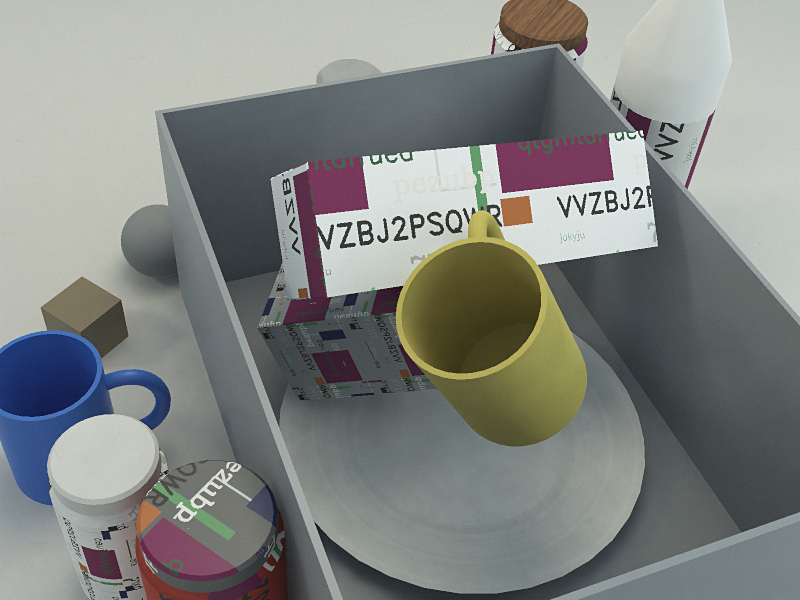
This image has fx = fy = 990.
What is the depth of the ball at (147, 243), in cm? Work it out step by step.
True span ≈ 5.2 cm
Endpoints: (142, 208), (152, 276)
Span in the image = √((152 − 142)² + (276 − 208)²) = 69 px
Depth = focal length × true span / span in the image = 990 × 5.2 / 69 = 74.6 cm
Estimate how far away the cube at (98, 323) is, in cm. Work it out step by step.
True span ≈ 5.8 cm
Endpoints: (54, 297), (124, 339)
Span in the image = √((124 − 54)² + (339 − 297)²) = 82 px
Depth = focal length × true span / span in the image = 990 × 5.8 / 82 = 70.0 cm
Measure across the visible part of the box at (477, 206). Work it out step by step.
True span ≈ 23.4 cm
Endpoints: (279, 234), (649, 182)
Span in the image = √((649 − 279)² + (234 − 182)²) = 374 px
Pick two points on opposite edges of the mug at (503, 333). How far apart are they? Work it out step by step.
True span ≈ 7.3 cm
Endpoints: (439, 389), (551, 292)
Span in the image = √((551 − 439)² + (389 − 292)²) = 148 px
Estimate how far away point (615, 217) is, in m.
0.614
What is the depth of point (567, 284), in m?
0.802
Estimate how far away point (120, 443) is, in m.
0.529
